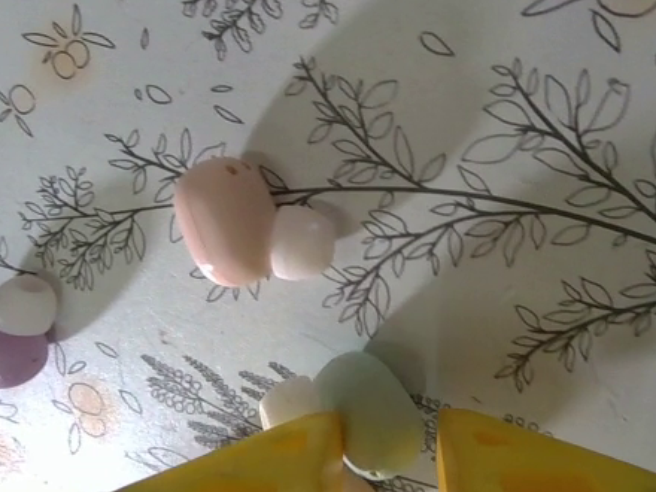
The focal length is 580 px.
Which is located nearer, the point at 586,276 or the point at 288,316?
the point at 586,276

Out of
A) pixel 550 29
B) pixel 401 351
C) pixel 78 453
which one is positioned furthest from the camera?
pixel 78 453

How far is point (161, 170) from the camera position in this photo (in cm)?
10.9

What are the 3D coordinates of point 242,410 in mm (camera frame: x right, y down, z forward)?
(-17, 33, 119)

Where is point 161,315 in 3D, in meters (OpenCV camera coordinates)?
(-0.033, 0.014, 0.119)

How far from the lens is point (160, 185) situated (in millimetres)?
110

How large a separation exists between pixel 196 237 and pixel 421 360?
4.3cm

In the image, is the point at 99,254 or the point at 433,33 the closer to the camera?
the point at 433,33

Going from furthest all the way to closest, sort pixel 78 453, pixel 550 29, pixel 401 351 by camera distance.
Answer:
pixel 78 453 > pixel 401 351 > pixel 550 29

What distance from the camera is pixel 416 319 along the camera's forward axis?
0.100 meters

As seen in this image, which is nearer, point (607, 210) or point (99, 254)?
point (607, 210)

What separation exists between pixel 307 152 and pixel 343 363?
0.038m

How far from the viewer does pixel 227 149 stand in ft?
0.339

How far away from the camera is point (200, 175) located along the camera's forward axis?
0.094m

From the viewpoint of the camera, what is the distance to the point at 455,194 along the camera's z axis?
0.091m

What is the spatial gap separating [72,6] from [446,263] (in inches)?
3.16

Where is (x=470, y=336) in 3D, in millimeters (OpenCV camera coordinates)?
(24, 15, 97)

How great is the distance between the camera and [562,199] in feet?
0.279

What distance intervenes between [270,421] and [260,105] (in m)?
0.058

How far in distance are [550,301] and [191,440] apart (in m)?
0.079

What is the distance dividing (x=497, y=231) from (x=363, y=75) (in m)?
0.033

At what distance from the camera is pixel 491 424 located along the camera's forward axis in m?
0.083

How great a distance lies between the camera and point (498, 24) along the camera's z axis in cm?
8.1
